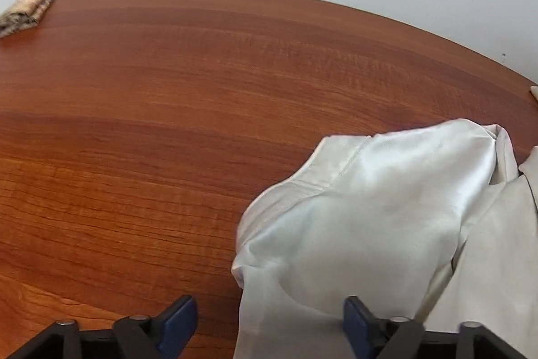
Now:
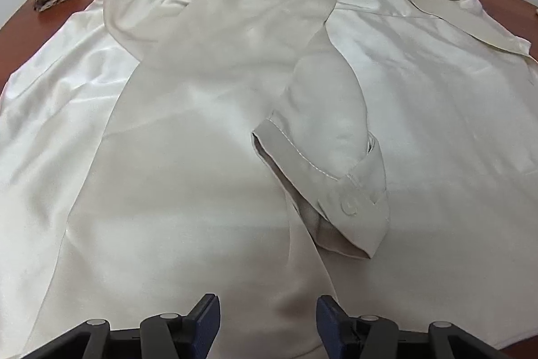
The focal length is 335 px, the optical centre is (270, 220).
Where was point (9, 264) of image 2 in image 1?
out of view
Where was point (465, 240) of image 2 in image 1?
out of view
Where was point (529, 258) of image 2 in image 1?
out of view
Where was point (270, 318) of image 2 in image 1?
out of view
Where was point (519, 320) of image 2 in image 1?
out of view
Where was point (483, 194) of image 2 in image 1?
out of view
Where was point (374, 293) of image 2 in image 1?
out of view
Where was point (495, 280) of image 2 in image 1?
out of view
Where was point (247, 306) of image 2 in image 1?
out of view
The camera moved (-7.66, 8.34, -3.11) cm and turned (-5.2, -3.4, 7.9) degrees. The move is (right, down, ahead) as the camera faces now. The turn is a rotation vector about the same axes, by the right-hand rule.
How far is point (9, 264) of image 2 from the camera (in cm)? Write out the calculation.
Same point in image 1: out of view, so can't triangulate
Depth: about 19.0 cm
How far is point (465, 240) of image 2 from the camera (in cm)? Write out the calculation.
Same point in image 1: out of view, so can't triangulate
Depth: about 20.7 cm
